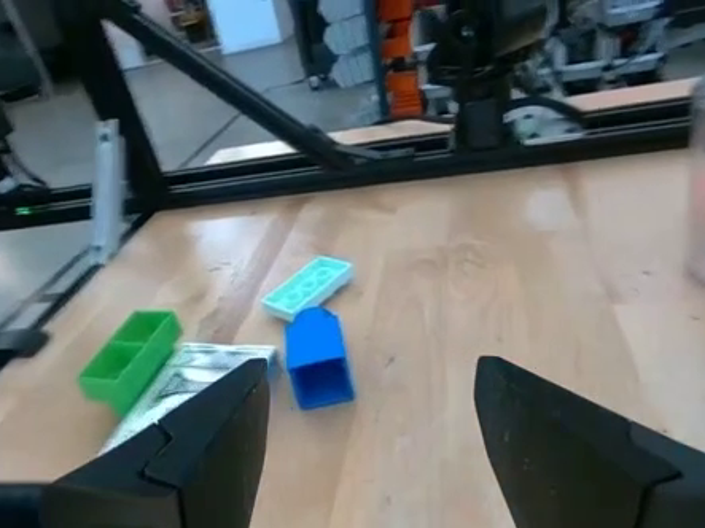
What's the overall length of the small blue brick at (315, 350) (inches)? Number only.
2.3
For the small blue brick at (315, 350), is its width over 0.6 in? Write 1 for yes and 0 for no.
1
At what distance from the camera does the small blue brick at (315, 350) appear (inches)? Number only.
10.6
